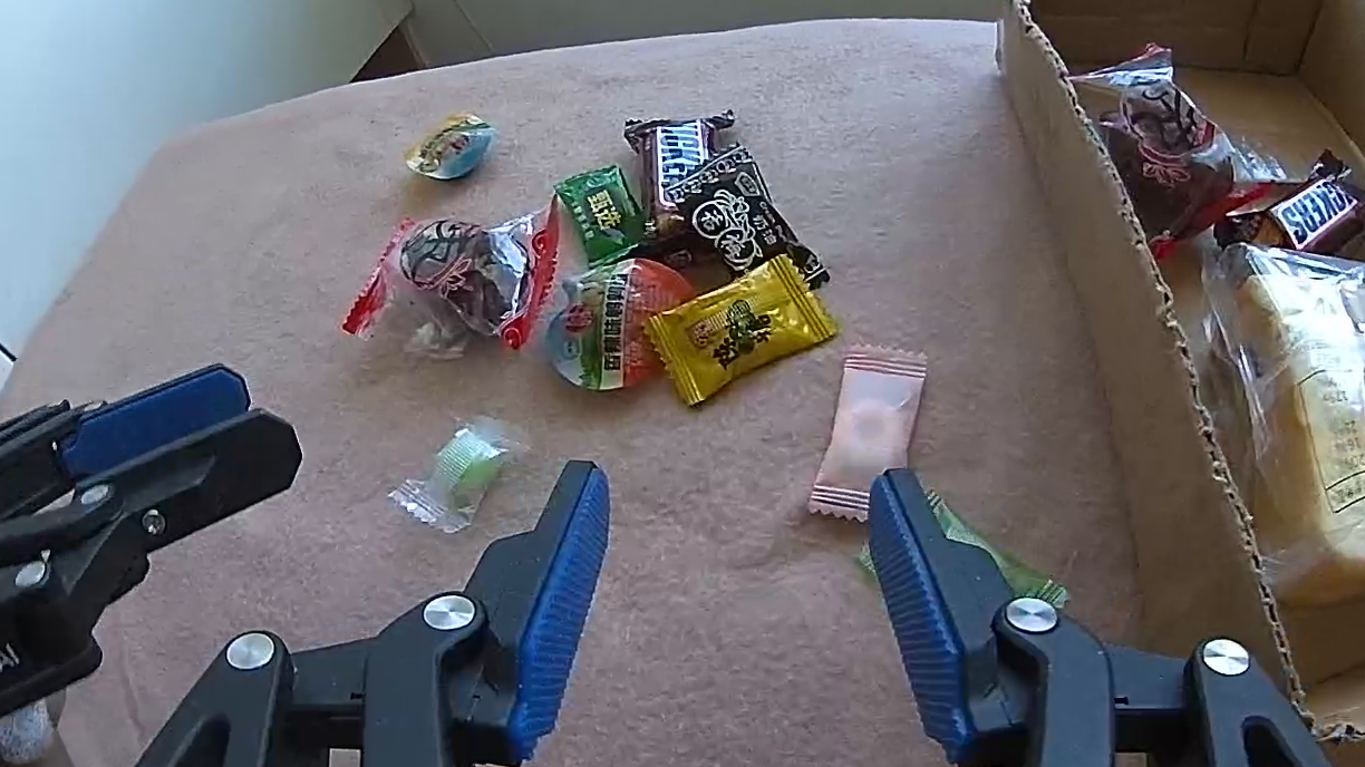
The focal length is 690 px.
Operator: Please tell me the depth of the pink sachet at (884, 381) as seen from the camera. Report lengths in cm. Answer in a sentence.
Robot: The camera is separated from the pink sachet at (884, 381) by 18 centimetres.
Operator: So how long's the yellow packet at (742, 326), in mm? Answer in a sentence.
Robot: Based on the photo, the length of the yellow packet at (742, 326) is estimated at 47 millimetres.
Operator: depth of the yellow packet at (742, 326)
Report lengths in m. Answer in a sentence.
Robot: From the viewpoint of this photo, the yellow packet at (742, 326) is 0.19 metres away.
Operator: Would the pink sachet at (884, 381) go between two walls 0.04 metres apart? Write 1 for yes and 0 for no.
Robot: 1
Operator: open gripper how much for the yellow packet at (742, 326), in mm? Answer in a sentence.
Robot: For the yellow packet at (742, 326), the width is 25 millimetres.
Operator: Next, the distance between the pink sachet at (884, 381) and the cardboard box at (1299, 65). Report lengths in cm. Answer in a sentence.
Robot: As the crow flies, the pink sachet at (884, 381) to the cardboard box at (1299, 65) is 26 centimetres.
